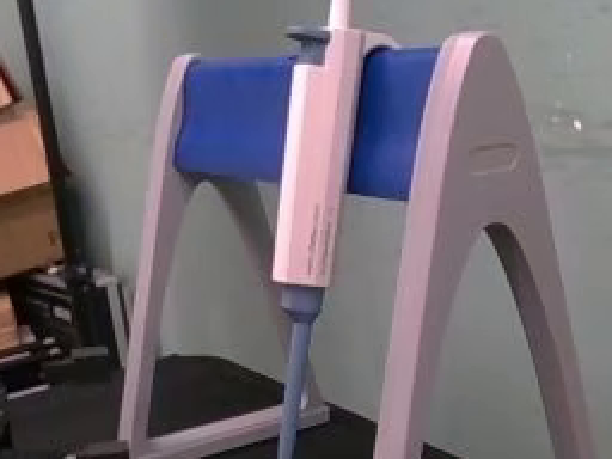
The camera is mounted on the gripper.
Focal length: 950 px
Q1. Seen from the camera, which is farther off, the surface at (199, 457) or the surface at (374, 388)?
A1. the surface at (374, 388)

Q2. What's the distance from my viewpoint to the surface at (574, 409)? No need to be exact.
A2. around 46 cm

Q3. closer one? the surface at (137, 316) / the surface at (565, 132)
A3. the surface at (137, 316)

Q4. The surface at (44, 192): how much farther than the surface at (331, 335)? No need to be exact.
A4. around 65 cm

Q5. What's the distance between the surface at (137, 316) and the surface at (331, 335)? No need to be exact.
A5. around 61 cm

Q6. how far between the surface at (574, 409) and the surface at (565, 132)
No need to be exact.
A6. around 44 cm

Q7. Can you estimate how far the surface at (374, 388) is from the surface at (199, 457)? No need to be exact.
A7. around 52 cm

